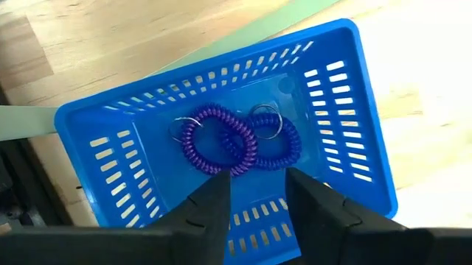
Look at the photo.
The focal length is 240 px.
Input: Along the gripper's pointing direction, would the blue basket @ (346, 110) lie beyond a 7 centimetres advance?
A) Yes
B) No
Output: B)
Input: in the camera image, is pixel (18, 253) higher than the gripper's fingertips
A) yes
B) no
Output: B)
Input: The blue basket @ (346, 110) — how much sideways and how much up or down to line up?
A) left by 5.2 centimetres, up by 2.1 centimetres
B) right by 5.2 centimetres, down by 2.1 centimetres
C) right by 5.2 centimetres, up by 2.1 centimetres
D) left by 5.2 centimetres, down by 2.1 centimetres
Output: C)
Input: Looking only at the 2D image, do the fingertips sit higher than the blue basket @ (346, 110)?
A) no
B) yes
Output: A)
